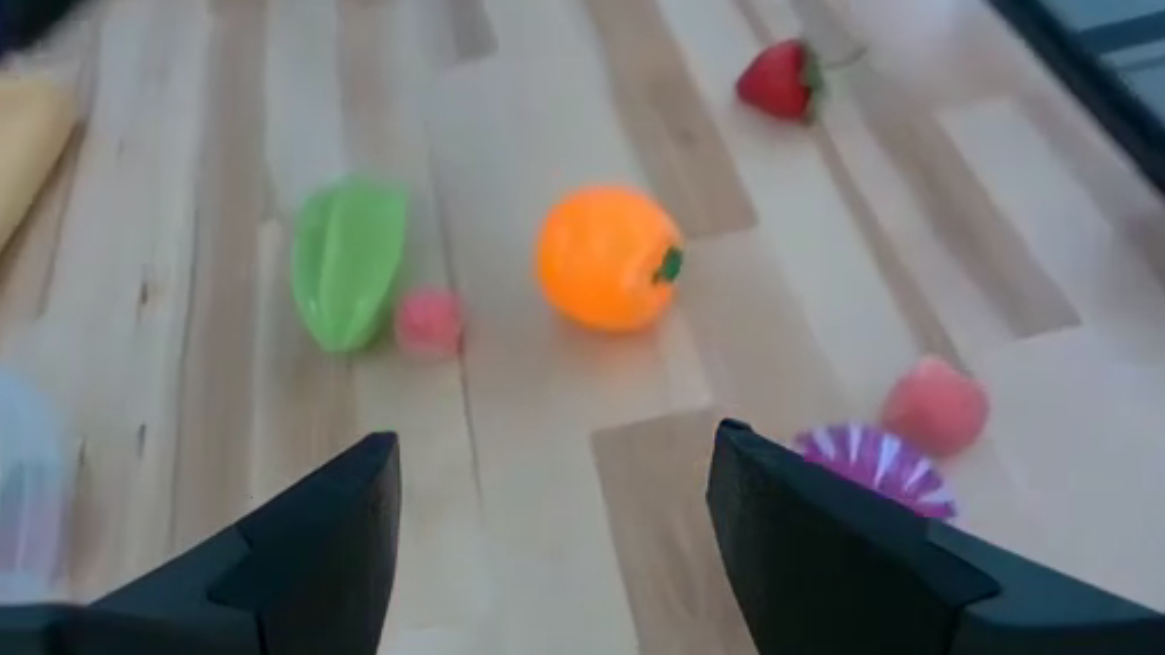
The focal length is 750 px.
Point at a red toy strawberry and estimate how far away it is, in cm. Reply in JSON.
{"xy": [777, 86], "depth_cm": 32.3}
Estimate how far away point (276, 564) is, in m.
0.066
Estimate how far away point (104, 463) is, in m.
0.306
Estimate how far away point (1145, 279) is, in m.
0.264
